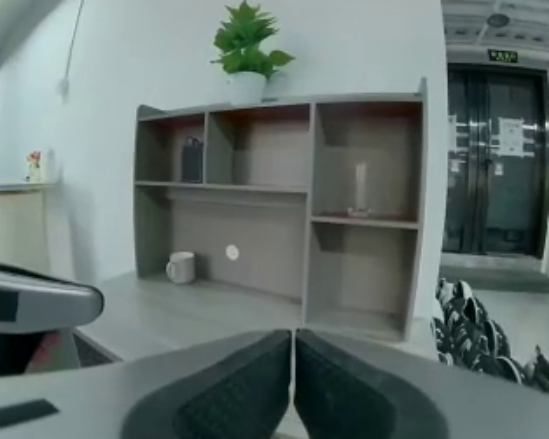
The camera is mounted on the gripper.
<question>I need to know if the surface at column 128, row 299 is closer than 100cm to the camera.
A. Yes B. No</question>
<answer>A</answer>
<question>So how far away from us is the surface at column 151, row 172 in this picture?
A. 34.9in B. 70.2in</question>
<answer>A</answer>
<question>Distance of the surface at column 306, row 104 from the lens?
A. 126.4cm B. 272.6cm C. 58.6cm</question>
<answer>C</answer>
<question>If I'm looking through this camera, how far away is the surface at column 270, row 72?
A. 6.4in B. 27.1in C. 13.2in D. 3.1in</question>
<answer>B</answer>
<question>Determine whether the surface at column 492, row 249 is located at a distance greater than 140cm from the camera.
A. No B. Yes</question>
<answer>B</answer>
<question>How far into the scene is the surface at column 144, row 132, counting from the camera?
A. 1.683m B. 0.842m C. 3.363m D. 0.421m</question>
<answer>B</answer>
